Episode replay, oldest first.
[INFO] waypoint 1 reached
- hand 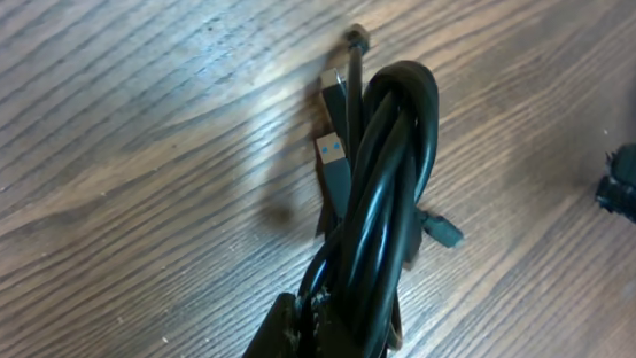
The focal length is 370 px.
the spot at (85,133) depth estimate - 15 cm.
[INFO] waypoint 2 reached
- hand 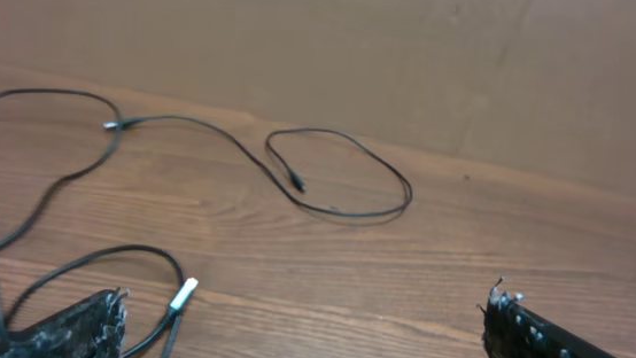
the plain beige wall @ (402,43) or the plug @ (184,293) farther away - The plain beige wall.
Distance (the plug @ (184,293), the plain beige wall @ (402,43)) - 48 cm.
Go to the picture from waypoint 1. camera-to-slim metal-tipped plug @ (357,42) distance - 18 cm.
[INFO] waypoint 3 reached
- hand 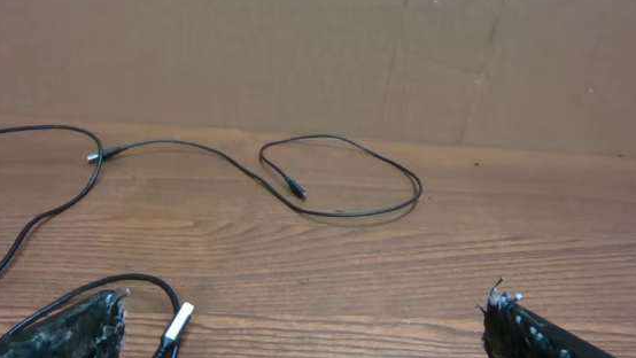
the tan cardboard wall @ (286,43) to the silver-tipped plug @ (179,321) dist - 43 cm.
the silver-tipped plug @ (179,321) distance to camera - 26 cm.
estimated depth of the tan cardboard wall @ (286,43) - 56 cm.
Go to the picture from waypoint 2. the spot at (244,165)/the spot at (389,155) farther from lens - The spot at (389,155).
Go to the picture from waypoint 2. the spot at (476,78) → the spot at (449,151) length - 14 cm.
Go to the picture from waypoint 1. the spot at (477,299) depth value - 23 cm.
